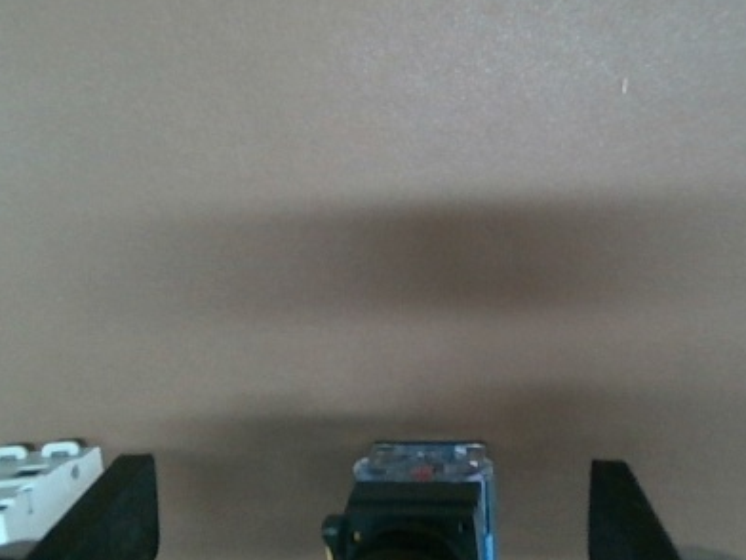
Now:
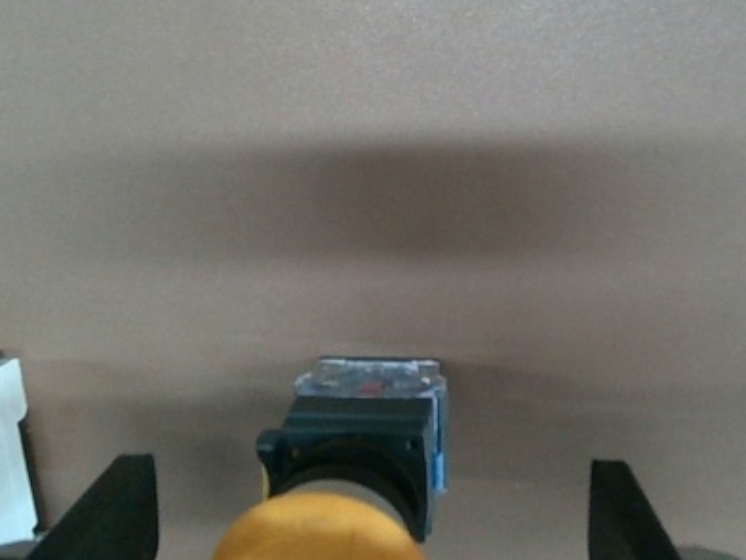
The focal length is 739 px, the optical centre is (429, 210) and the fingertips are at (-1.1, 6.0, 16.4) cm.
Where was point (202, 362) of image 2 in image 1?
[267, 447]
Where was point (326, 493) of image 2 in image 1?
out of view
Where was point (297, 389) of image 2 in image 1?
[356, 475]
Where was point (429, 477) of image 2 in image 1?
[480, 557]
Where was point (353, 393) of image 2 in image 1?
[406, 478]
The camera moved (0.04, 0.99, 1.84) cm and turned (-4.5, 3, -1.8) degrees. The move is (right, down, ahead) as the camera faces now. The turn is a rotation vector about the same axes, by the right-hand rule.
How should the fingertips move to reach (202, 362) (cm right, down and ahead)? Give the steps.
Same point in image 1: (267, 447)
Lens distortion: small
With the camera's turn undone = (267, 447) rotated by (4.5, -3, 1.8) degrees = (223, 381)
Disparity in x = 223 - 202 = 21 px
Pixels from centre = 223 - 429 = -206 px
Depth = (focal length * move right - pixels from centre * move ahead) / disparity = (739 * 0.04 - (-206) * 1.84) / 21 = (29.56 - (-379.04)) / 21 = 408.6 / 21 = 19.5 cm
Right of the camera = (x - centre x) * depth / focal length = (202 - 429) * 19.5 / 739 = -6.0 cm
Down from the camera = (y - centre y) * depth / focal length = (362 - 210) * 19.5 / 739 = 4.0 cm
Offset = (right, down, depth) - fingertips = (-6.0, 4.0, 19.5) - (-1.1, 6.0, 16.4) = (-4.9, -2.0, 3.1) cm
Between the fingers? no
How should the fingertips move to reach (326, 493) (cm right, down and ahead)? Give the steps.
Same point in image 1: out of view, so can't triangulate
Estimated depth ~ 12.2 cm
Right of the camera = (x - centre x) * depth / focal length = (326 - 429) * 12.2 / 739 = -1.7 cm
Down from the camera = (y - centre y) * depth / focal length = (493 - 210) * 12.2 / 739 = 4.7 cm
Offset = (right, down, depth) - fingertips = (-1.7, 4.7, 12.2) - (-1.1, 6.0, 16.4) = (-0.6, -1.3, -4.2) cm
Between the fingers? maybe
